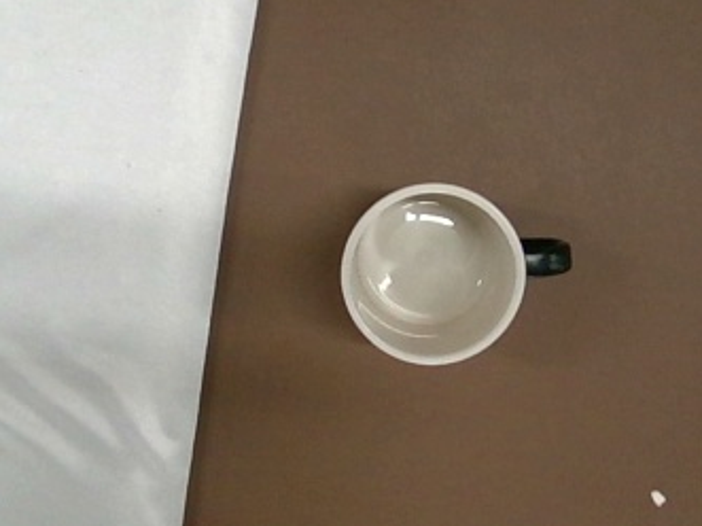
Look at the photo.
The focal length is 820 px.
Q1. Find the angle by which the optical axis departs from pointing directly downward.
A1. 7°.

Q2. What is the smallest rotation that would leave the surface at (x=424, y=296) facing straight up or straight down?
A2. 3°.

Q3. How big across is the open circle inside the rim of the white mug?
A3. 8.6 centimetres.

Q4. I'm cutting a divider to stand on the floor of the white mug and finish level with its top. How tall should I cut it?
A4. 8.5 centimetres.

